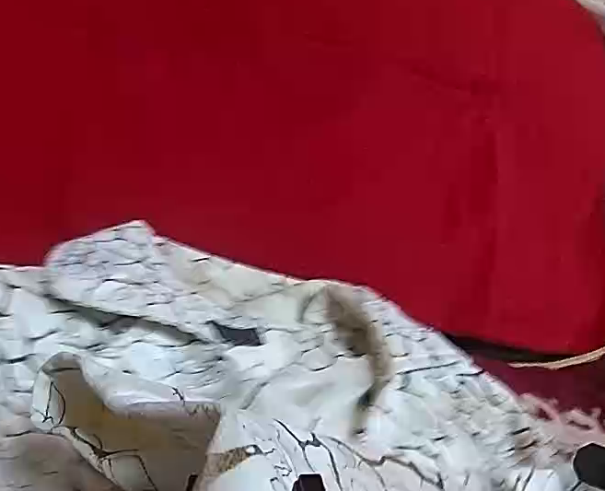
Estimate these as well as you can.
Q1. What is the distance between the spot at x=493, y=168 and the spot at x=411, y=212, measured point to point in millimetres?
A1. 135

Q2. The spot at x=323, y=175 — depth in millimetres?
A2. 531

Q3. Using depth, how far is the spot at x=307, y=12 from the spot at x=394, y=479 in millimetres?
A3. 441

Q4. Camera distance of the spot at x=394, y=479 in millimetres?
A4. 291

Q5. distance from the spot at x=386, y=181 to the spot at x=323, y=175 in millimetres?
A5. 69

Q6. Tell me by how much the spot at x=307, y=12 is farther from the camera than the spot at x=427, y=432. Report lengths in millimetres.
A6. 198

